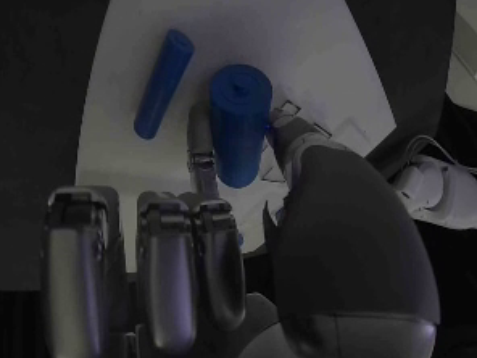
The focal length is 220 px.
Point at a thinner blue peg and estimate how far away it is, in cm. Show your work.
Location: (161, 81)
Opposite edges: (142, 138), (183, 35)
Span in the image = √((183 - 142)² + (138 - 35)²) = 111 px
Physical span ≈ 5.2 cm
Depth = focal length × physical span / span in the image = 220 × 5.2 / 111 = 10.3 cm
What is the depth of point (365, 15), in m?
0.132
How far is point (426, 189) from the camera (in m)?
0.361
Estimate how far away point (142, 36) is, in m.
0.090
